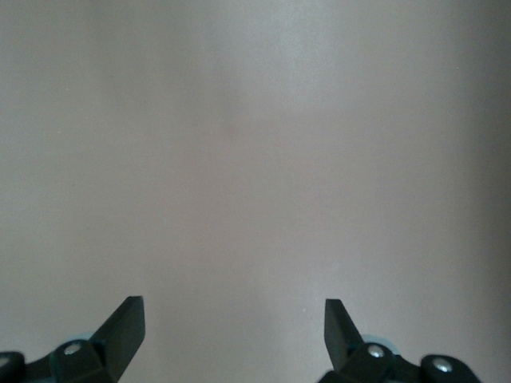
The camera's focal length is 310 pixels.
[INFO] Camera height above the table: 41.3 centimeters
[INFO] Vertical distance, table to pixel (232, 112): 0.0 centimeters
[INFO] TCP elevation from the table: 25.5 centimeters
